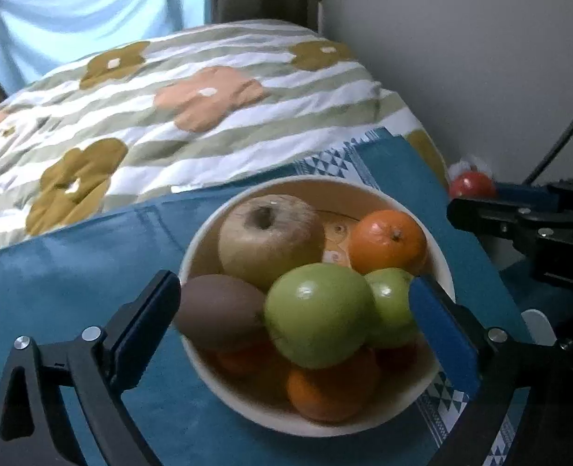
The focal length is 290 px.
> How far from the camera would you say the surface at (x=192, y=236) is?
Approximately 24.3 centimeters
> Please report the distance between the lens and the surface at (x=74, y=327).
Approximately 18.9 centimeters
> Report the depth difference of the surface at (x=226, y=185) with respect to the surface at (x=324, y=340).
Approximately 16.1 centimeters
> What's the depth of the surface at (x=134, y=34) in this frame?
Approximately 97.5 centimeters
> Which one is deeper in the image, the surface at (x=295, y=377) or the surface at (x=492, y=45)?
The surface at (x=492, y=45)
